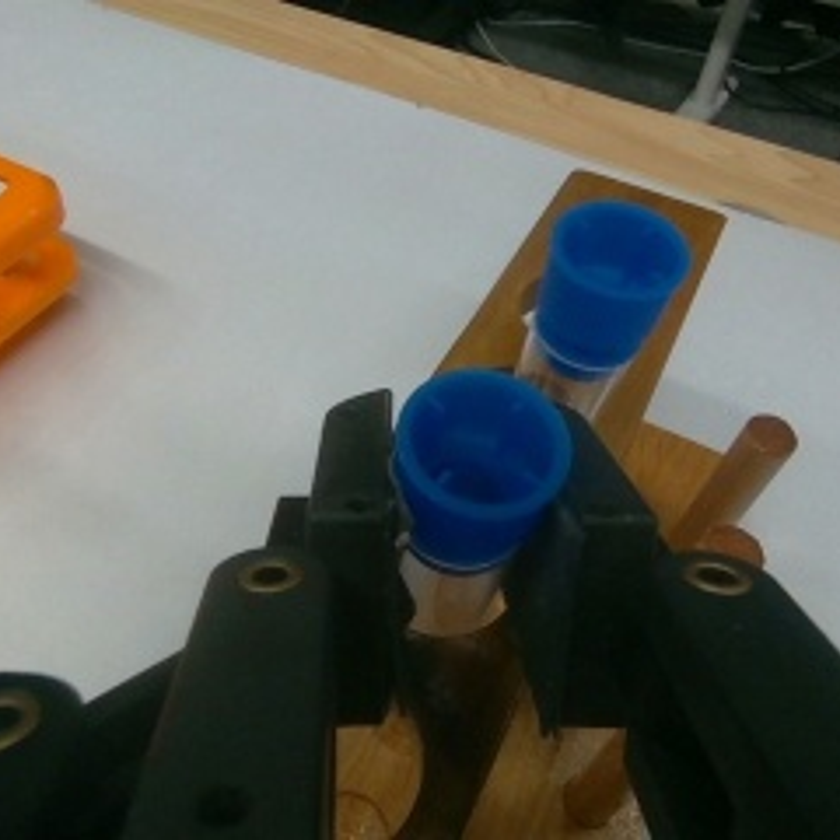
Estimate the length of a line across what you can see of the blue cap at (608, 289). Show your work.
Real size ≈ 1.5 cm
Edges: (550, 253), (657, 320)
Apparent size = √((657 - 550)² + (320 - 253)²) = 126 px
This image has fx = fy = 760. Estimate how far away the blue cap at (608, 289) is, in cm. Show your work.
Distance = focal length × real size / apparent size = 760 × 1.5 / 126 = 9.0 cm
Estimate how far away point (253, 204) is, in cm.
30.3
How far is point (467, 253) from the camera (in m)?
0.285
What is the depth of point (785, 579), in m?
0.202
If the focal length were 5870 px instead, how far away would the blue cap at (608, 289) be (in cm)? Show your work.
Distance = focal length × real size / apparent size = 5870 × 1.5 / 126 = 69.9 cm
